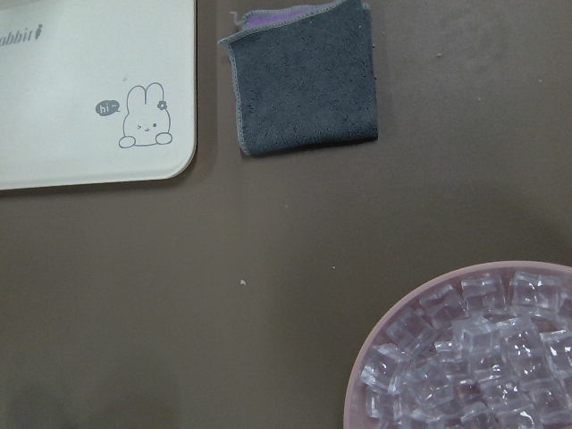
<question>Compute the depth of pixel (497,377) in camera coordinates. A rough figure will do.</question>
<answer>~28 cm</answer>
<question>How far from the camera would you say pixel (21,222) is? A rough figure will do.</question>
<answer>~45 cm</answer>
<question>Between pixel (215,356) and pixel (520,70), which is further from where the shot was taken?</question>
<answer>pixel (215,356)</answer>
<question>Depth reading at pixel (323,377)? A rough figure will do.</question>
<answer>~35 cm</answer>
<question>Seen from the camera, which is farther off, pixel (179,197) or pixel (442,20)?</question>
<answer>pixel (179,197)</answer>
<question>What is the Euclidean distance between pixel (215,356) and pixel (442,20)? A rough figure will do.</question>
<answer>~35 cm</answer>
